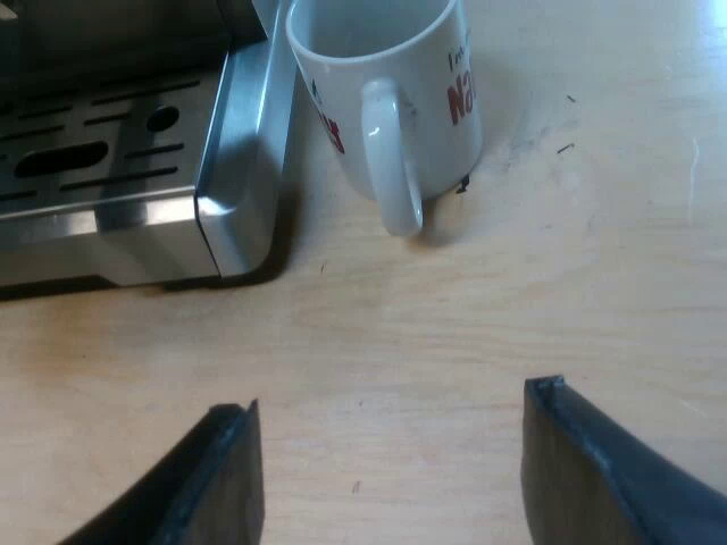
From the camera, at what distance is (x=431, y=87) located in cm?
31.6

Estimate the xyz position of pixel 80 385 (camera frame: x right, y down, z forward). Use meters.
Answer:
(-0.151, 0.052, 0.359)

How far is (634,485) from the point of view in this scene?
8.5 cm

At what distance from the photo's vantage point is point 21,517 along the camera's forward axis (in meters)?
0.325

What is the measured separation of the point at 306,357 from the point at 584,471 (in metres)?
0.248

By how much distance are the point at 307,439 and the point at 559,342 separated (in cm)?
12.0

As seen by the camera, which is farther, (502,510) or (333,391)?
(333,391)

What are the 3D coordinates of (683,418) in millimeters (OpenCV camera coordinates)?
(122, 53, 277)

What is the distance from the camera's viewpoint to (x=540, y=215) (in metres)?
0.349

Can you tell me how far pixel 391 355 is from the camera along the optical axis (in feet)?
1.066

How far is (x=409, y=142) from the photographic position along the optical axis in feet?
1.098

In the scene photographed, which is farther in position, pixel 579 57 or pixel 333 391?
pixel 579 57

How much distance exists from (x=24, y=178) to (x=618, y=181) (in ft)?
1.011

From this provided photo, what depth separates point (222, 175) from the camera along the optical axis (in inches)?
13.44

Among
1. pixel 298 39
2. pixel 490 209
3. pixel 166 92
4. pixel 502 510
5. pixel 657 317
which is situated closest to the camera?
pixel 502 510

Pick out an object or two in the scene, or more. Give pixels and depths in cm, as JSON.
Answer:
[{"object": "white mug", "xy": [386, 85], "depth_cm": 30.4}]

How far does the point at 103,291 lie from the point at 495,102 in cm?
24.7

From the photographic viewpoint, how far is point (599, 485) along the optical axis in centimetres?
9.1
